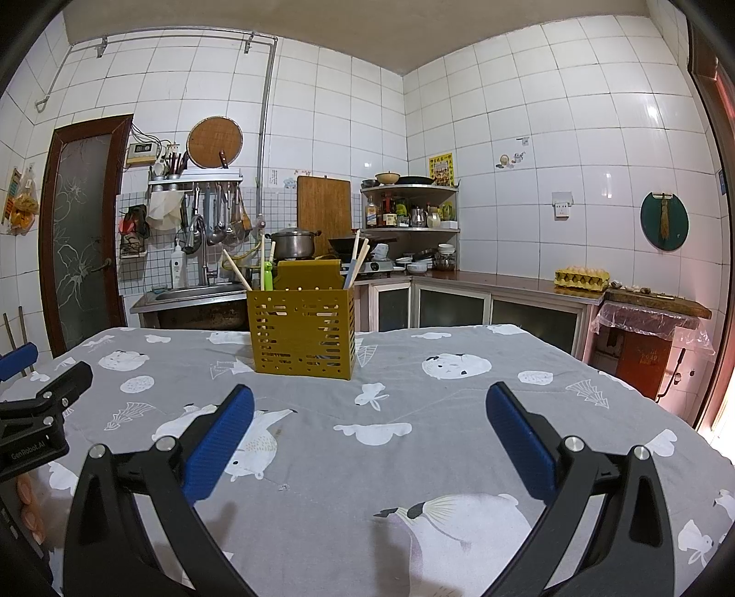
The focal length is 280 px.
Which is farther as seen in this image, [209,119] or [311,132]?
[311,132]

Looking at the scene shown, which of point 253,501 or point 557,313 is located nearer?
point 253,501

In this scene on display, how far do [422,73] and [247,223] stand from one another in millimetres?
2126

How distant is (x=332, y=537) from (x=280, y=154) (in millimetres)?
1999

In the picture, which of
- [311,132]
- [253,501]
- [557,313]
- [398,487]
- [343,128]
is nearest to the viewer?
[253,501]

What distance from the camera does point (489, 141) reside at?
1696 millimetres

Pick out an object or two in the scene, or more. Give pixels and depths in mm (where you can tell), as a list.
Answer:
- sink [197, 291]
- pot [294, 243]: 1442 mm
- utensil holder [301, 333]: 391 mm
- green-handled utensil [268, 278]: 441 mm

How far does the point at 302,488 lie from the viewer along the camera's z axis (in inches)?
7.40

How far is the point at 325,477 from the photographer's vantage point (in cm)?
20.3

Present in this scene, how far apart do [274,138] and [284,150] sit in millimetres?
118

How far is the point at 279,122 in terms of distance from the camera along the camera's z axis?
1.610 m

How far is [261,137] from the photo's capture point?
5.094 ft

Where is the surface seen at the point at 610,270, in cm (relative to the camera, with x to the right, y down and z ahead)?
(140.9, -18.2, 119.2)

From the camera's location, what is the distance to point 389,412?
30.8 cm

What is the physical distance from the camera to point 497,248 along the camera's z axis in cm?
181.9

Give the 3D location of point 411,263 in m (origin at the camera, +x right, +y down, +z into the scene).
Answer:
(0.297, -0.260, 1.929)

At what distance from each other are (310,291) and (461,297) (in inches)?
48.38

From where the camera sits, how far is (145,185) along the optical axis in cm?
116.5
